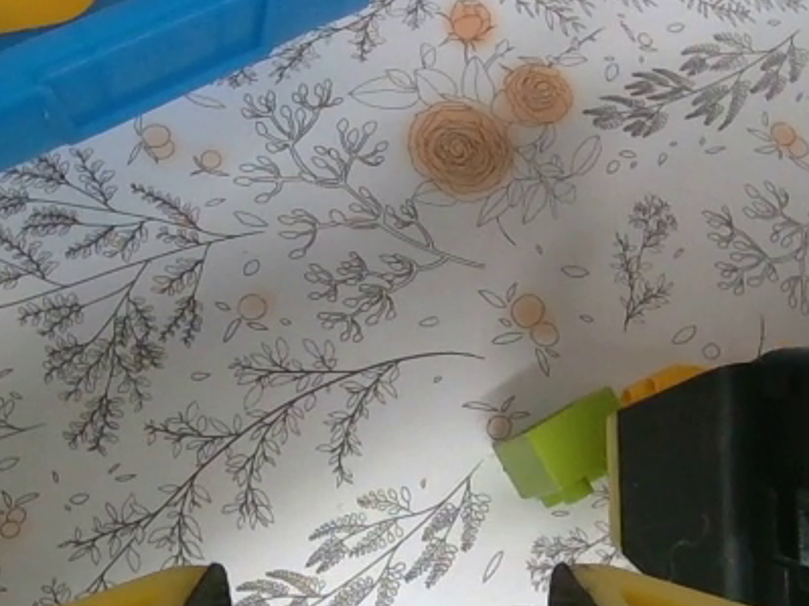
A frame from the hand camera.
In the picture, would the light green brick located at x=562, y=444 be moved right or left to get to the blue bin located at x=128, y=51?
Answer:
left
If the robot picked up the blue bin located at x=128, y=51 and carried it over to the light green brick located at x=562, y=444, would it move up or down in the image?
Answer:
down
